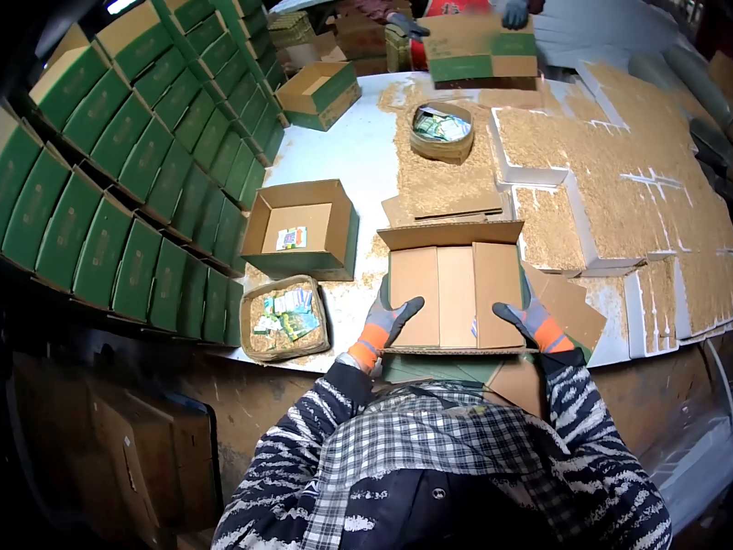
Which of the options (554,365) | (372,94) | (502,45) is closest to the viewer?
(554,365)

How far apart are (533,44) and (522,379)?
3.602ft

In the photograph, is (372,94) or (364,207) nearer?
(364,207)

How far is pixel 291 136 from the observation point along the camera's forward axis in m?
0.998

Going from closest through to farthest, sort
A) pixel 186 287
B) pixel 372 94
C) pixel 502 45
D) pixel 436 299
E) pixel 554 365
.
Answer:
pixel 554 365, pixel 436 299, pixel 186 287, pixel 502 45, pixel 372 94

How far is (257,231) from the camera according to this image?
0.745 m

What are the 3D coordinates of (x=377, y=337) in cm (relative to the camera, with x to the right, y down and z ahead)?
(1.8, 10.6, 47.2)

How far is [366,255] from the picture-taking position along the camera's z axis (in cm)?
76.3

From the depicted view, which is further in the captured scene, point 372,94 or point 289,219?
point 372,94

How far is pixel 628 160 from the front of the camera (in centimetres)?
52.2

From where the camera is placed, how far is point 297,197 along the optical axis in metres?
0.699

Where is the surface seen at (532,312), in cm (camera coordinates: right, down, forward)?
(27.7, 6.4, 41.1)

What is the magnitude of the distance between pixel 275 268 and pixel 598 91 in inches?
53.66

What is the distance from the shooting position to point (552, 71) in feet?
4.136

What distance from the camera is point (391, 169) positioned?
2.694 ft

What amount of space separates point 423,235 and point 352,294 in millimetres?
319

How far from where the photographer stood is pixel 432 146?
704 millimetres

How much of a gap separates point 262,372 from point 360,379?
4.195 ft

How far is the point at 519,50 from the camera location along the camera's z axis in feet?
2.128

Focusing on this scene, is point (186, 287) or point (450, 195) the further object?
point (450, 195)

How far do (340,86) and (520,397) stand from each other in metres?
1.092

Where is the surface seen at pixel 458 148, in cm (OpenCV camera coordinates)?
(25.2, -35.4, 70.1)

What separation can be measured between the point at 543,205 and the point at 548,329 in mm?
391
